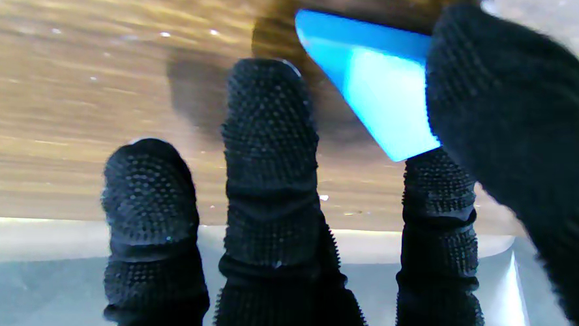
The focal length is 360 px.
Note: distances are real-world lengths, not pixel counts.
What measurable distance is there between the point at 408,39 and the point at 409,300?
8.7 centimetres

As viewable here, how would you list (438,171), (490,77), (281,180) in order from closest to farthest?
(490,77), (281,180), (438,171)

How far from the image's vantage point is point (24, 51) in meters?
0.076

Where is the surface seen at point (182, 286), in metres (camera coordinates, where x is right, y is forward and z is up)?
(-0.030, 0.104, -0.036)

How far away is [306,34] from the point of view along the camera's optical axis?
0.226 ft

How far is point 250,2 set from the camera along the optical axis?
0.207ft

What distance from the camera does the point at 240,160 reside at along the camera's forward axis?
3.26 inches

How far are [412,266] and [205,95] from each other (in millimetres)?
90

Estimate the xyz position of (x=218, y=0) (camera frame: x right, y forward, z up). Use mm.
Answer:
(-12, 63, 28)

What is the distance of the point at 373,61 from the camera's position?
0.257 feet

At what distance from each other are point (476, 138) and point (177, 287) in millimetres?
87

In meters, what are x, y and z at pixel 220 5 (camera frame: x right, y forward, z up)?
(-0.012, 0.064, 0.028)

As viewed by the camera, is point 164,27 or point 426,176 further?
point 426,176

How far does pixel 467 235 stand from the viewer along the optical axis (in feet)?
0.394

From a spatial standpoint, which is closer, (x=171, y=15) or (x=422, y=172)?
(x=171, y=15)

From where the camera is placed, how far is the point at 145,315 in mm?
100

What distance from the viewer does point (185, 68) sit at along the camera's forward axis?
0.270ft

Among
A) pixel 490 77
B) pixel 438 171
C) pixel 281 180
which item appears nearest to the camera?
pixel 490 77

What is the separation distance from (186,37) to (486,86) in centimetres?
5.7

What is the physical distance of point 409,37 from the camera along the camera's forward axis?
7.9 cm

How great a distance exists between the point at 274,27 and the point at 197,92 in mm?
32

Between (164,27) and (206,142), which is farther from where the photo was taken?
(206,142)
